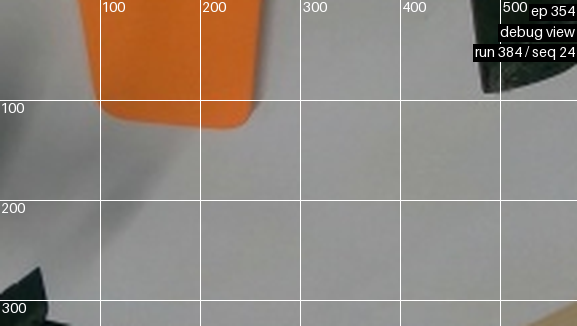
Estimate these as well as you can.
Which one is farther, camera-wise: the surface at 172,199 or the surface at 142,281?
the surface at 142,281
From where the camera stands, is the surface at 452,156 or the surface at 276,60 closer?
the surface at 276,60
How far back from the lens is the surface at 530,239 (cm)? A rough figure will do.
37 cm
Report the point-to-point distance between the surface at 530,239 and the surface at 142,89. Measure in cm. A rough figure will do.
25 cm
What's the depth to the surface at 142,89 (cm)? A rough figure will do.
26 cm
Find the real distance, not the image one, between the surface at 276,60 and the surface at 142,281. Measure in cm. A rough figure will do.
23 cm
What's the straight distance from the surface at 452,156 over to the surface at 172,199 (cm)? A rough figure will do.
16 cm
